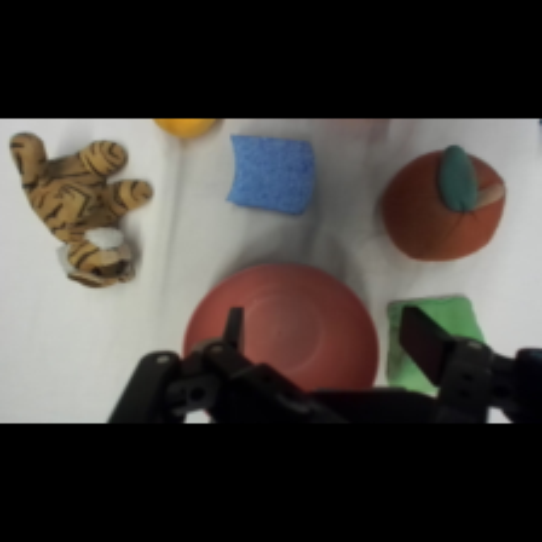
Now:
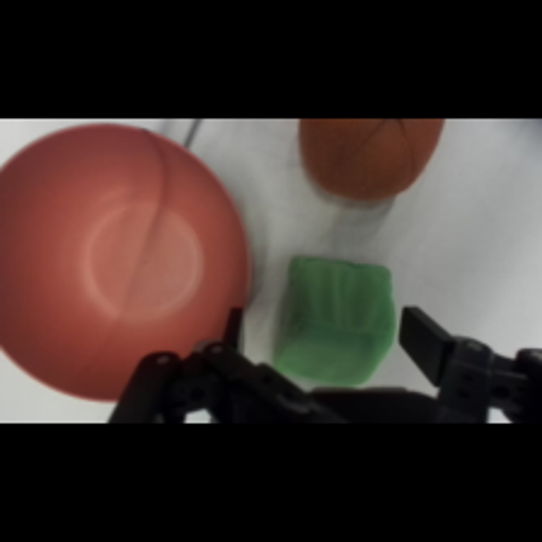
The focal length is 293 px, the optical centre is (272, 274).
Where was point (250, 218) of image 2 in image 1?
[351, 282]
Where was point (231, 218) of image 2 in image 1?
[352, 299]
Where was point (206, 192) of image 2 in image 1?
[328, 282]
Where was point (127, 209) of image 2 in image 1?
[260, 296]
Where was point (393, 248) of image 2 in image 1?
[468, 279]
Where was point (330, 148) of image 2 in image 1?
[420, 239]
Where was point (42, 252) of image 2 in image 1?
hidden
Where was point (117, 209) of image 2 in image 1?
[253, 298]
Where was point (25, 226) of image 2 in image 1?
[207, 331]
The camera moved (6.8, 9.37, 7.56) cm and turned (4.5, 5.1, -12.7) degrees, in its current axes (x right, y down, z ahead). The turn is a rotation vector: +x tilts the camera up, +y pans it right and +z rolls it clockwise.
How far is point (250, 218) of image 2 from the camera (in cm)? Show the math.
Match in image 1: (351, 282)
Lens distortion: small
Without the rotation = (351, 282) rotated by (-4.5, -5.1, 12.7) degrees = (318, 319)
Parallax in y = 319 - 218 = 101 px
Pixels from centre = 319 - 274 = 45 px
Depth = (focal length * move down - pixels from centre * move ahead) / parallax = (293 * 9.37 - 45 * 7.56) / 101 = (2745.41 - 340.2) / 101 = 2405.21 / 101 = 23.8 cm
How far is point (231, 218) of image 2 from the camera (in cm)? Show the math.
Match in image 1: (352, 299)
Lens distortion: small
Without the rotation = (352, 299) rotated by (-4.5, -5.1, 12.7) degrees = (316, 336)
Parallax in y = 336 - 218 = 118 px
Pixels from centre = 336 - 274 = 62 px
Depth = (focal length * move down - pixels from centre * move ahead) / parallax = (293 * 9.37 - 62 * 7.56) / 118 = (2745.41 - 468.72) / 118 = 2276.69 / 118 = 19.3 cm
